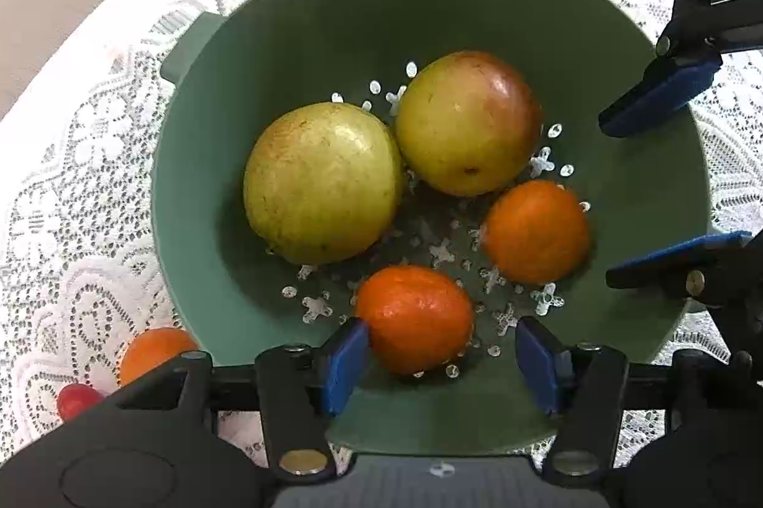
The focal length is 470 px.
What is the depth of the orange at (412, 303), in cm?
17.7
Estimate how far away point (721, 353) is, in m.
0.21
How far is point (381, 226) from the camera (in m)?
0.18
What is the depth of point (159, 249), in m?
0.13
